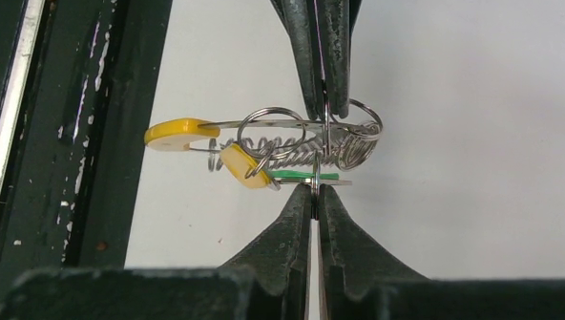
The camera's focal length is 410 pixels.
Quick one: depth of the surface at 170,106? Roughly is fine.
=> 34 cm
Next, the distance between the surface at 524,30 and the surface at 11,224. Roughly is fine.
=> 53 cm
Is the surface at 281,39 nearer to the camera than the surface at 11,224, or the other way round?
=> the surface at 11,224
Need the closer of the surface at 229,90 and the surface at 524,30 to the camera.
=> the surface at 229,90
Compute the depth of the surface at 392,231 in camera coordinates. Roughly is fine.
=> 38 cm
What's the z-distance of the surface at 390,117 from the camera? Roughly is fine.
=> 39 cm
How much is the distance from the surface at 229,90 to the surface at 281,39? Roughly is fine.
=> 7 cm
